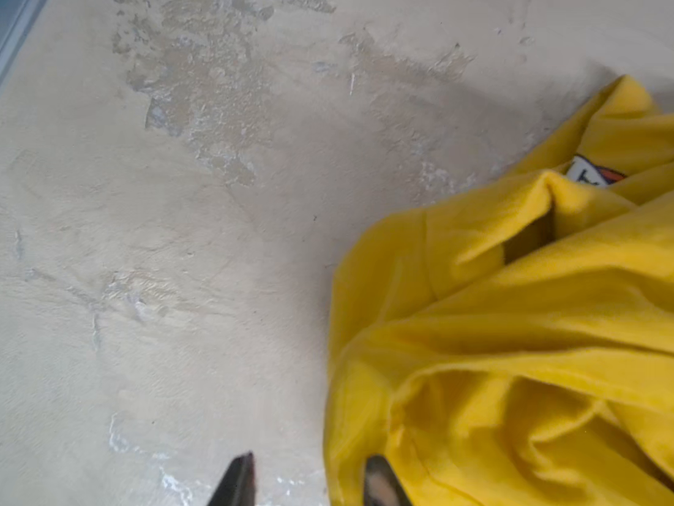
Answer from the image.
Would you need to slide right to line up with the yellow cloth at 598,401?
Yes.
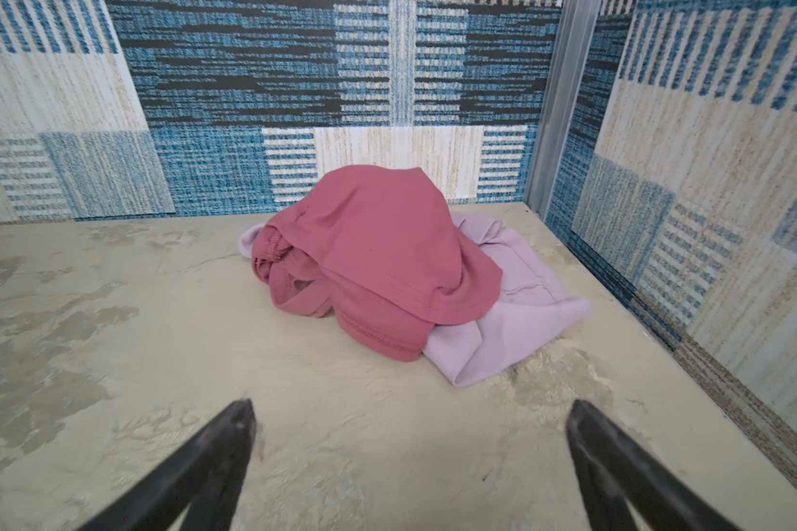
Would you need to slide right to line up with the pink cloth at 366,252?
No.
